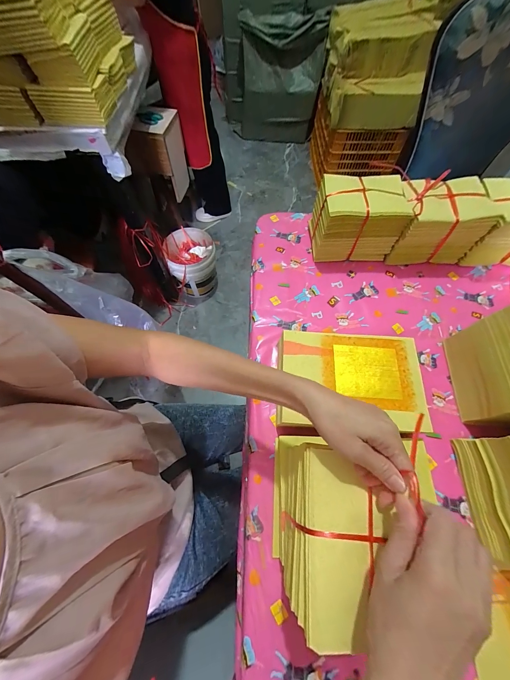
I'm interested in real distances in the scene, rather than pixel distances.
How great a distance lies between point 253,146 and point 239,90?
0.319 meters

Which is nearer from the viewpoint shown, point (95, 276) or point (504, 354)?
point (504, 354)

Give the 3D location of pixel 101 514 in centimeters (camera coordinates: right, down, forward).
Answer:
(-12.8, 14.5, 22.0)

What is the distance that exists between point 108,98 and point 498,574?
1.286m

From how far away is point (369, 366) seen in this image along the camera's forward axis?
448mm

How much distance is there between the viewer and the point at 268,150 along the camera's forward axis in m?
1.944

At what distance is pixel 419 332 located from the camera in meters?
0.538

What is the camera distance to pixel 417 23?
1261mm

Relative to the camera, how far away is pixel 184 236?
133.2cm

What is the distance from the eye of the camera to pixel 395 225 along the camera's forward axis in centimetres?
52.2

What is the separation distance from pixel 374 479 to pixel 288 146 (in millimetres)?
2272

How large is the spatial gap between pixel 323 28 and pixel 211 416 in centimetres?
206.1

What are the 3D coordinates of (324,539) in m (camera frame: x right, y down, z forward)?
(0.069, 0.198, 0.261)

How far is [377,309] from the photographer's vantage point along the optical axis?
22.02 inches

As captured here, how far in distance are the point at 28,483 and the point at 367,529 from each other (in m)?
0.296

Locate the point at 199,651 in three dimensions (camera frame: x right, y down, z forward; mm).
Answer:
(-128, 712, 601)

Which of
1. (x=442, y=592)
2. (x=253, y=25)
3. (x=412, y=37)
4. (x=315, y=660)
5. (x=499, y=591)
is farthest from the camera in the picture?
(x=253, y=25)

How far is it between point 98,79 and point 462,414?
118.3 centimetres

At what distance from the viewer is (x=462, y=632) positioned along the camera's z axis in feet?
0.567

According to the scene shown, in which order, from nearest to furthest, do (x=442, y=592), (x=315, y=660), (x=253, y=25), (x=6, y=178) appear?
(x=442, y=592) → (x=315, y=660) → (x=6, y=178) → (x=253, y=25)

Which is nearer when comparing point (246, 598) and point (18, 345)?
point (18, 345)

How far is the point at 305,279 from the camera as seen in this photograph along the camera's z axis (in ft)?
1.936

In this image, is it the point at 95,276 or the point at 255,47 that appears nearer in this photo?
the point at 95,276
